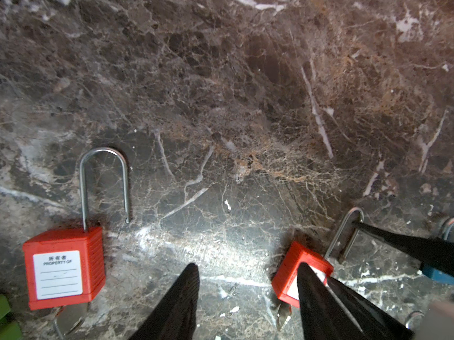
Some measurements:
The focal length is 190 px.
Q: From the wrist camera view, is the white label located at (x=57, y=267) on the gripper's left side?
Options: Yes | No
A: Yes
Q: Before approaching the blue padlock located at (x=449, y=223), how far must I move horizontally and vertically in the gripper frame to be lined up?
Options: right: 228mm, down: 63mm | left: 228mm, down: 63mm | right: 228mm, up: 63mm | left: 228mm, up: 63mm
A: right: 228mm, down: 63mm
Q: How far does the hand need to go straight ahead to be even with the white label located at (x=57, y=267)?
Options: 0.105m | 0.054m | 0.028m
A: 0.028m
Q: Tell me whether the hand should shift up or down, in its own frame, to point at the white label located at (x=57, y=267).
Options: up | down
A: down
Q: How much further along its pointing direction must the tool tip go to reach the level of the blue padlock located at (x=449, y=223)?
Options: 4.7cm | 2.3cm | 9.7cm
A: 9.7cm
